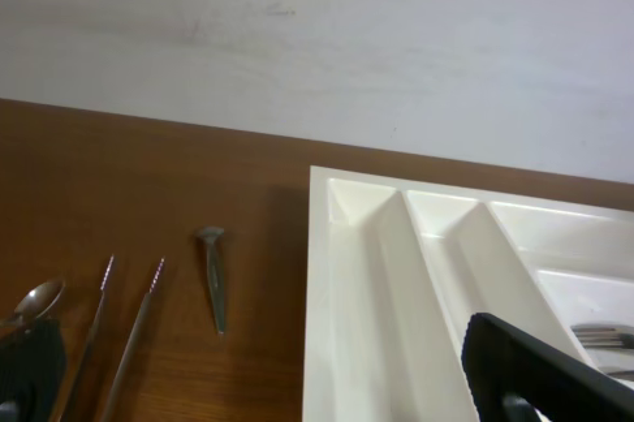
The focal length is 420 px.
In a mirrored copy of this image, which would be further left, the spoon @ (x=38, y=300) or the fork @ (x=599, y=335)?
the fork

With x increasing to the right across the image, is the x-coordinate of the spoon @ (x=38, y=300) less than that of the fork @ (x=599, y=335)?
yes

